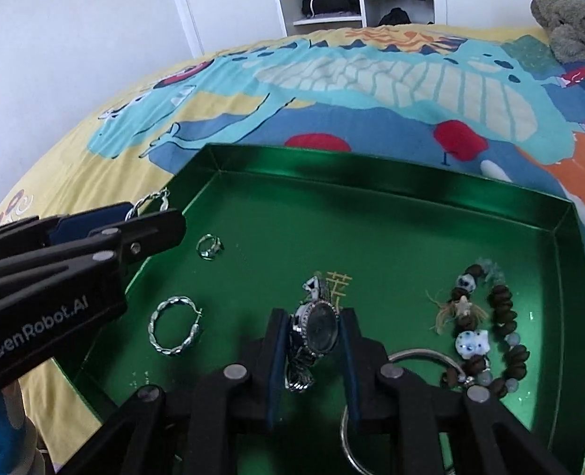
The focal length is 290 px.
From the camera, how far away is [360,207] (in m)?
0.197

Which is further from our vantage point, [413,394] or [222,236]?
[222,236]

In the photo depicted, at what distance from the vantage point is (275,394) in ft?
0.236

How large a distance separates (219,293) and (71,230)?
0.099 metres

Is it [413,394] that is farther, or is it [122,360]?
[122,360]

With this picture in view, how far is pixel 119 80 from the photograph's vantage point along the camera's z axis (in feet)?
4.948

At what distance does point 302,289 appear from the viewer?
0.548 feet

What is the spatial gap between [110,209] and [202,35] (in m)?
2.427

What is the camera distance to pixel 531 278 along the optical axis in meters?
0.132

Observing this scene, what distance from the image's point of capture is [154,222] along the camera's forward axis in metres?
0.120

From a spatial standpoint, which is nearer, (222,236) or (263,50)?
(222,236)

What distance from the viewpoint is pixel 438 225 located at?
17.3 centimetres

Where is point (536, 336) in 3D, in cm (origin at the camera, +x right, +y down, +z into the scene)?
(13.5, 5.6, 11.0)

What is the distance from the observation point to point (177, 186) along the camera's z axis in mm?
225

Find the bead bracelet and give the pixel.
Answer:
[487, 333]

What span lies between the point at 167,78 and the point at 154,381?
0.848 metres

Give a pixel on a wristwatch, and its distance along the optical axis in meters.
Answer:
[318,330], 0.104 meters

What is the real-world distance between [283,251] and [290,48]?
0.588 metres

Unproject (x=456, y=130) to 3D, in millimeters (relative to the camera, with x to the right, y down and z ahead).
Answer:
(141, -94, 210)
